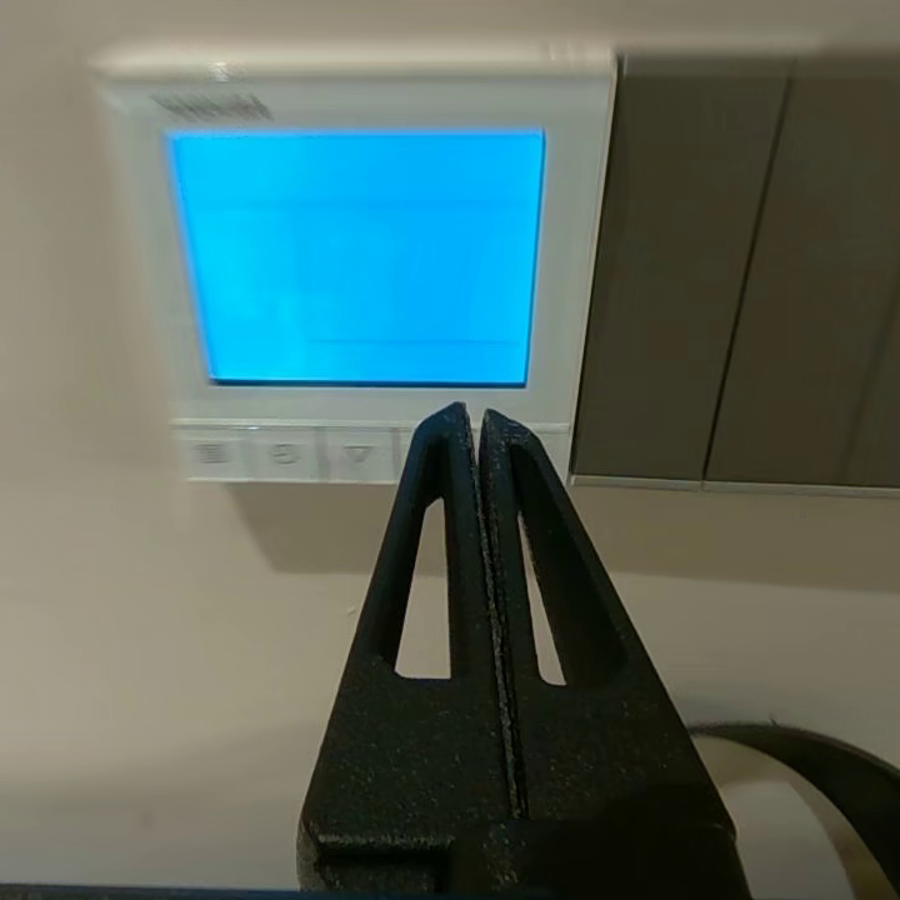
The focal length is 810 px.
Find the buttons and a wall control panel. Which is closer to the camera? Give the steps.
Buttons: at (290, 451), depth ≈ 18.0 cm
Wall control panel: at (358, 94), depth ≈ 13.5 cm
Depths: 13.5 < 18.0
Closer: wall control panel
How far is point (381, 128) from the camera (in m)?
0.138
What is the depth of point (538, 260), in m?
0.151
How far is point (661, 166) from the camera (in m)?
0.143
